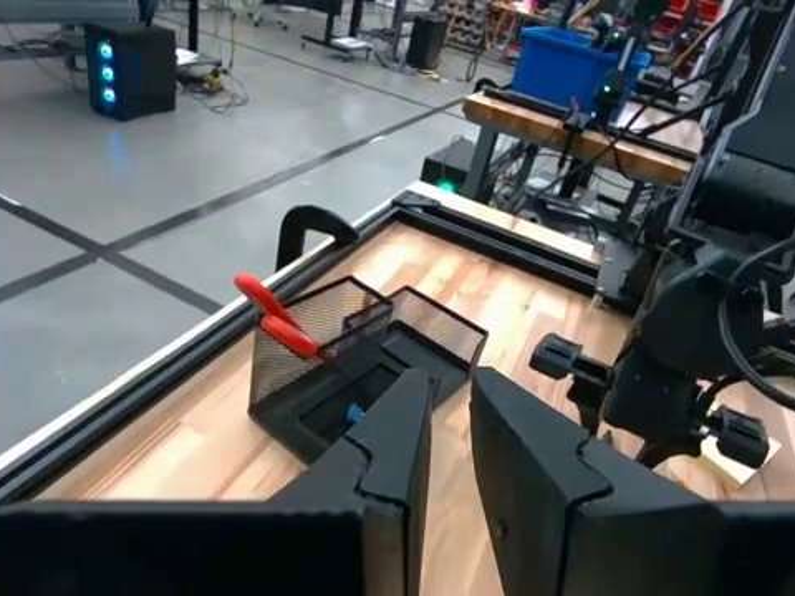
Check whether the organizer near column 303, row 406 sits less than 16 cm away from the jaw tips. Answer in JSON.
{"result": false}
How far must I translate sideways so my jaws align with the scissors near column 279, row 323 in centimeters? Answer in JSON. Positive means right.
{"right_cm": -9.2}
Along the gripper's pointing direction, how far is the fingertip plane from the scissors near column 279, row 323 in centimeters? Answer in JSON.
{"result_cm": 21.3}
